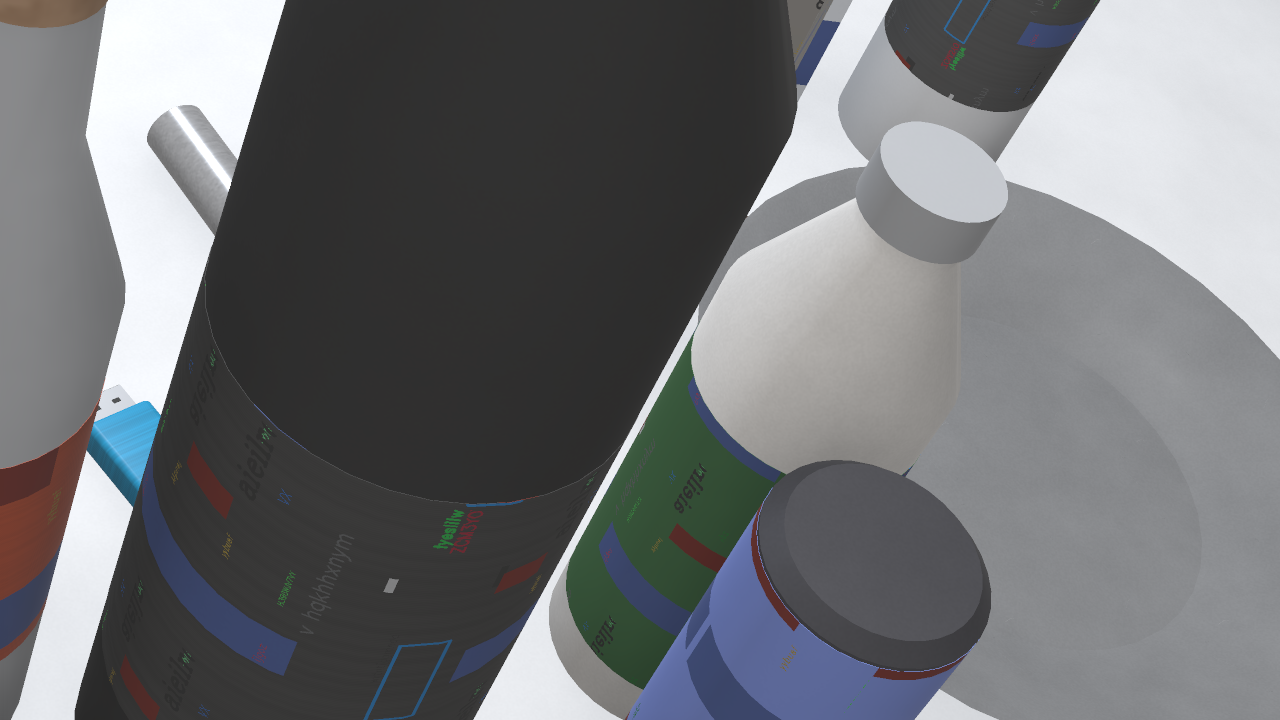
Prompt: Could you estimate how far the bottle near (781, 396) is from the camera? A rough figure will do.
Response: 19 in.

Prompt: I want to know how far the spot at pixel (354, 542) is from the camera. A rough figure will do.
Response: 16 in.

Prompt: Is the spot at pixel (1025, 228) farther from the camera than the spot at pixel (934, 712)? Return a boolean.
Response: True

